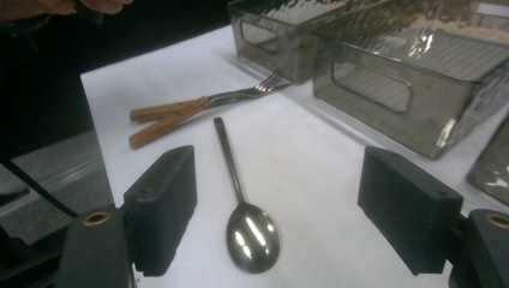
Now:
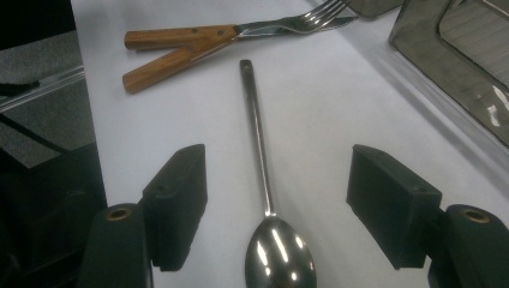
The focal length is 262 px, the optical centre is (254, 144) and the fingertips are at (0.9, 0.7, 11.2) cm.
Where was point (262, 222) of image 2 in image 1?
[235, 210]
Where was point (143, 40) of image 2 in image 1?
[143, 113]
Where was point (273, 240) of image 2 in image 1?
[247, 226]
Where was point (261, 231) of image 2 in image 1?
[236, 218]
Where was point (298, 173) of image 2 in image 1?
[261, 179]
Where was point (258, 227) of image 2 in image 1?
[233, 214]
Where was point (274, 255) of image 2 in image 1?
[250, 237]
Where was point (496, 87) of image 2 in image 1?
[380, 107]
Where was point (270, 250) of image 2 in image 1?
[246, 233]
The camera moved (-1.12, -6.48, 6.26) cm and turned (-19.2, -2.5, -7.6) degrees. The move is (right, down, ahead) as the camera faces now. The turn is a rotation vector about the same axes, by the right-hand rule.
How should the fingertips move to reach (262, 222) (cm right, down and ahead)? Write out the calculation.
Same point in image 1: (235, 210)
Lens distortion: small
With the camera's turn undone = (235, 210) rotated by (19.2, 2.5, 7.6) degrees = (244, 119)
Parallax in y = 119 − 222 = -103 px
Pixels from centre = 119 − 144 = -25 px
Depth = (focal length × move down − pixels from centre × move ahead) / parallax = (262 × (-6.48) − (-25) × 6.26) / (-103) = (-1697.76 − (-156.5)) / (-103) = -1541.26 / (-103) = 15.0 cm
Right of the camera = (x − centre x) × depth / focal length = (262 − 254) × 15.0 / 262 = 0.5 cm
Down from the camera = (y − centre y) × depth / focal length = (222 − 144) × 15.0 / 262 = 4.5 cm
Offset = (right, down, depth) − fingertips = (0.5, 4.5, 15.0) − (0.9, 0.7, 11.2) = (-0.4, 3.8, 3.8) cm
Would the fingertips close on that exact spot? no
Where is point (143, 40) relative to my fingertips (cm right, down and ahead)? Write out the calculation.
Same point in image 1: (143, 113)
Lens distortion: small
With the camera's turn undone = (143, 113) rotated by (19.2, 2.5, 7.6) degrees = (156, 2)
Parallax in y = 2 − 40 = -38 px
Pixels from centre = 2 − 144 = -142 px
Depth = (focal length × move down − pixels from centre × move ahead) / parallax = (262 × (-6.48) − (-142) × 6.26) / (-38) = (-1697.76 − (-888.92)) / (-38) = -808.84 / (-38) = 21.3 cm
Right of the camera = (x − centre x) × depth / focal length = (143 − 254) × 21.3 / 262 = -9.0 cm
Down from the camera = (y − centre y) × depth / focal length = (40 − 144) × 21.3 / 262 = -8.5 cm
Offset = (right, down, depth) − fingertips = (-9.0, -8.5, 21.3) − (0.9, 0.7, 11.2) = (-9.9, -9.2, 10.1) cm
Would the fingertips close on that exact spot? no
